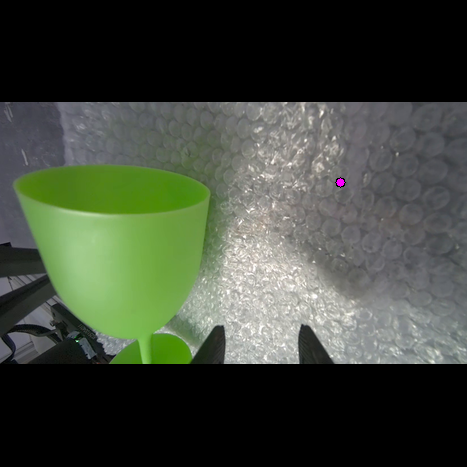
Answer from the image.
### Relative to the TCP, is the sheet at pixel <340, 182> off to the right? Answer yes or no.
Yes

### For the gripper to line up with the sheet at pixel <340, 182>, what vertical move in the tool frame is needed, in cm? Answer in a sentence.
In the wrist view, the vertical jog that puts the tool tip in line with the sheet at pixel <340, 182> is 6.3 cm up.

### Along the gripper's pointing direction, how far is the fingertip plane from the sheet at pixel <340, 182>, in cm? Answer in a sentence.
Ignoring sideways offset, the sheet at pixel <340, 182> is ahead of the fingertips along the approach axis by 4.1 cm.

